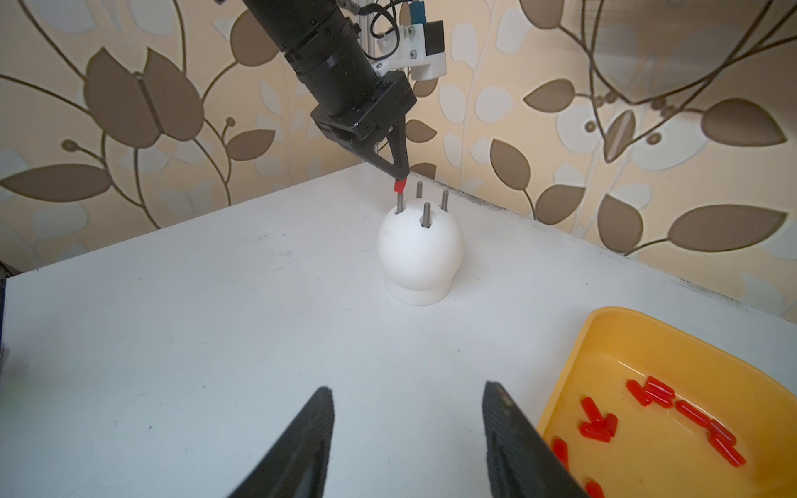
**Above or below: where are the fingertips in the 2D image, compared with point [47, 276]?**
below

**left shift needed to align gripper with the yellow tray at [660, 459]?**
no

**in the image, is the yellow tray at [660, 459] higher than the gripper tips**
no

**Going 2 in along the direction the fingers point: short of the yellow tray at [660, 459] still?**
yes

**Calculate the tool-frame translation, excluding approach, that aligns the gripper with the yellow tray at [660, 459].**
right 8.7 in and down 7.0 in

